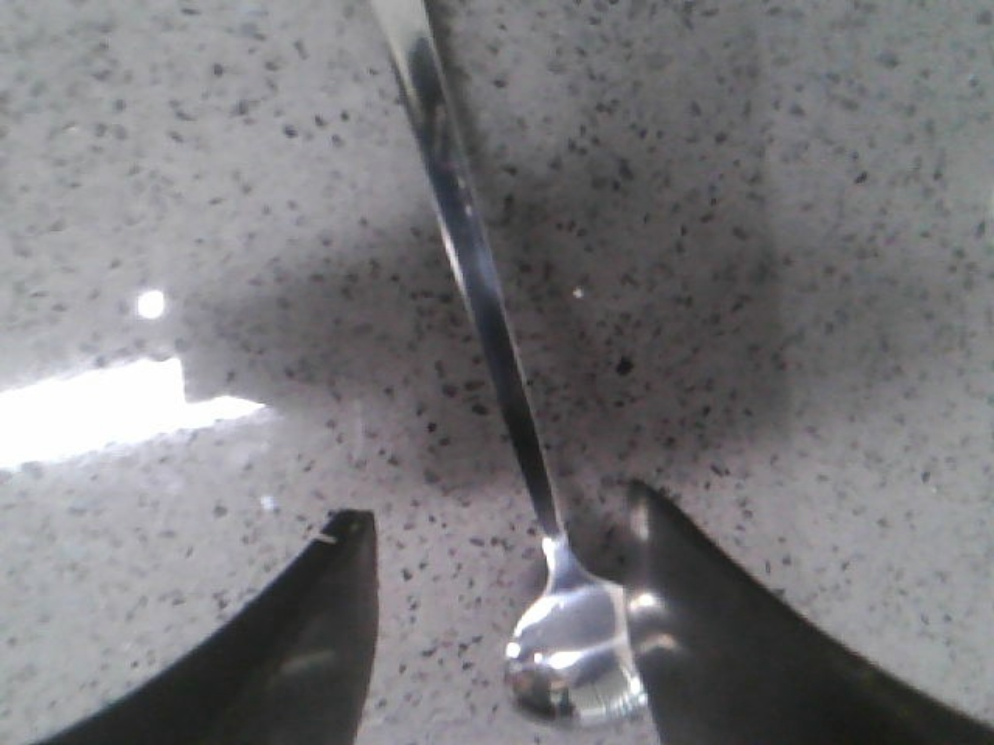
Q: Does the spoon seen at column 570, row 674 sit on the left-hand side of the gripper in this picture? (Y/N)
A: N
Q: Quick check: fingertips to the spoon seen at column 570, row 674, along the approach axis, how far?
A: about 0.030 m
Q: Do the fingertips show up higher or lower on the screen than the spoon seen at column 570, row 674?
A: higher
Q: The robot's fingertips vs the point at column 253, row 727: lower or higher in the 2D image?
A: higher
